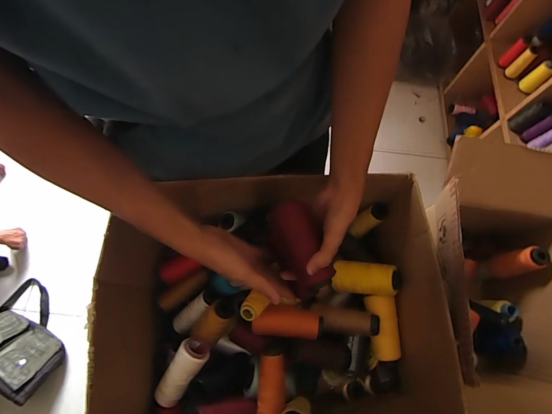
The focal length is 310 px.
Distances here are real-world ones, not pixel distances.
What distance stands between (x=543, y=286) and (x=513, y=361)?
0.145m

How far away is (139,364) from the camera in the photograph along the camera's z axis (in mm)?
505

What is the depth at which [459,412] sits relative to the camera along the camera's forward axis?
14.61 inches

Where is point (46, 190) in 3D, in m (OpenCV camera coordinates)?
(-0.982, -0.072, 1.332)

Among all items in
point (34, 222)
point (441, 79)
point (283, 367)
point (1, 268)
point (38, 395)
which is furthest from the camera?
point (441, 79)

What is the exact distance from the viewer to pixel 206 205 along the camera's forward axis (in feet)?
1.620

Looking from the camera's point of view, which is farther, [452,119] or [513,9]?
[452,119]

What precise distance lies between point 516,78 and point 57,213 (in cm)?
183.7

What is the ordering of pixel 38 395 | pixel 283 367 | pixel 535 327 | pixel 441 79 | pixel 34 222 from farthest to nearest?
pixel 441 79
pixel 34 222
pixel 38 395
pixel 535 327
pixel 283 367

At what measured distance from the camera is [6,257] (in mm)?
1112

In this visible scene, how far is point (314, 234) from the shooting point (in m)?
0.400

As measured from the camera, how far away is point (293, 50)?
0.265 m

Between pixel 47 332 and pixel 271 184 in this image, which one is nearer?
pixel 271 184

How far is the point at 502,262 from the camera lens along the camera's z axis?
582mm

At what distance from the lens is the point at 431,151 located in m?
1.397

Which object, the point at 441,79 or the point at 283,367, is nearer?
the point at 283,367

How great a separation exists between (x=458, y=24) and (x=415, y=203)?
1.299 meters

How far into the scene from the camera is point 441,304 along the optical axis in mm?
413

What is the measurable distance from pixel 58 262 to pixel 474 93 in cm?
183.9

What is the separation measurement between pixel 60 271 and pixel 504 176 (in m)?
1.439

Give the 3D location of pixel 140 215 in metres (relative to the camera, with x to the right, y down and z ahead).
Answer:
(-0.142, 0.009, 0.327)

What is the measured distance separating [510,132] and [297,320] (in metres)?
0.994

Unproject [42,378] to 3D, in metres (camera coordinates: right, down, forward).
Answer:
(-0.714, 0.525, 0.955)
